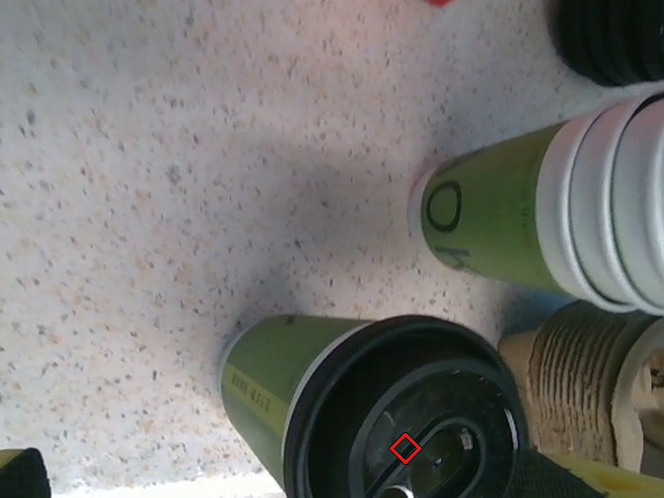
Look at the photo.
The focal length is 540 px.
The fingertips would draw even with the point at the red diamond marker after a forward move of 0.055 m.
